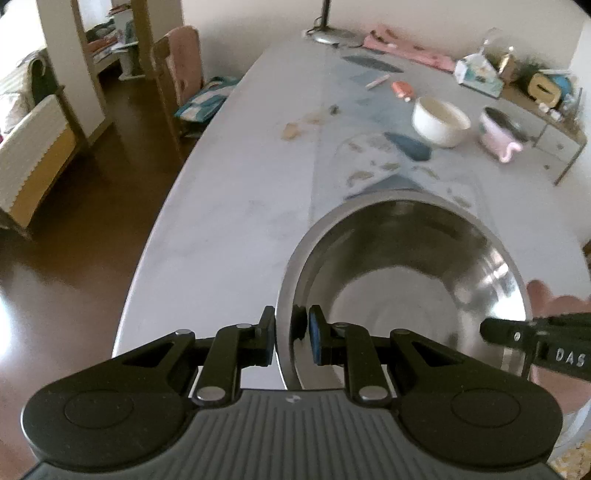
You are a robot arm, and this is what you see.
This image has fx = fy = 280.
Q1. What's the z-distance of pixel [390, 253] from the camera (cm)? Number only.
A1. 19.3

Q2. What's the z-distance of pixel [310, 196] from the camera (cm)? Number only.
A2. 35.8

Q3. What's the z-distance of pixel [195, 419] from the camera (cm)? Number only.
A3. 4.9

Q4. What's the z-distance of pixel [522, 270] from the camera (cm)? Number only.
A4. 31.2

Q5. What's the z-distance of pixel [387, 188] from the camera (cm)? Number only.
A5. 37.6

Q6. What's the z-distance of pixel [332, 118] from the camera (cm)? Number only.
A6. 46.7

